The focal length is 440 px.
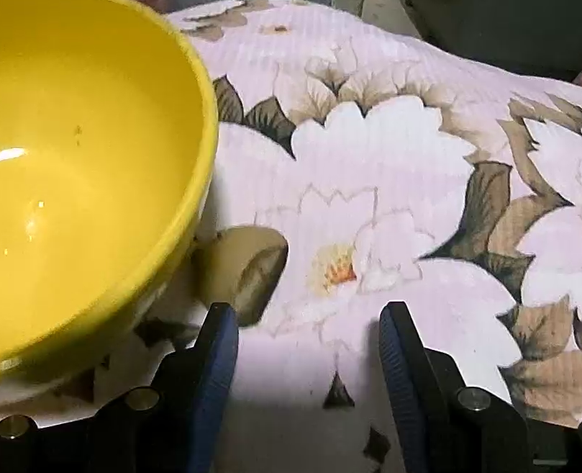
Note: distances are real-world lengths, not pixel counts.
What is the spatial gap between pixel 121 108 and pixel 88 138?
0.021 m

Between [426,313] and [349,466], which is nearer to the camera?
[349,466]

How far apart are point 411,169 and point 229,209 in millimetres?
65

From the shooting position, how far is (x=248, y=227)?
14.6 cm

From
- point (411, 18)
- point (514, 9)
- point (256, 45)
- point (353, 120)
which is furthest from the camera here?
point (411, 18)

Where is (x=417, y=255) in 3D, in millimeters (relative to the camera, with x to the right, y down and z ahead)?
(42, 7, 142)

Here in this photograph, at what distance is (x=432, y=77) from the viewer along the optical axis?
17.4cm

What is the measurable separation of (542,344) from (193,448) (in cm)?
11.8

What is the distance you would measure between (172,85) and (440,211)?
0.098 metres

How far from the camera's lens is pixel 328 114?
0.161 metres

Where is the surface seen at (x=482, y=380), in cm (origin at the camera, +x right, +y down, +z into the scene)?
(6.0, 4.7, 12.7)

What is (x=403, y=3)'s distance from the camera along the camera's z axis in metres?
1.254

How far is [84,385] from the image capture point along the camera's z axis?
0.379 ft

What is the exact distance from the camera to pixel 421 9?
3.727 feet

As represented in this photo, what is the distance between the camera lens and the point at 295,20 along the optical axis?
8.12 inches

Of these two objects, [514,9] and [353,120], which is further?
[514,9]

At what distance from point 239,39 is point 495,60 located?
1029mm

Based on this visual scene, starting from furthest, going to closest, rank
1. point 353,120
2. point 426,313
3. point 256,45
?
point 256,45 > point 353,120 > point 426,313

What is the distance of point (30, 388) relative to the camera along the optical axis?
0.077m

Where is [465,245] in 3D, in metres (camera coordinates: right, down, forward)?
(0.059, 0.004, 0.143)

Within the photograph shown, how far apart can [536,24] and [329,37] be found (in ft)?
3.240

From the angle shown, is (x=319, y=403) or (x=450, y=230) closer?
(x=319, y=403)

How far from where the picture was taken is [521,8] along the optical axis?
84.0 centimetres
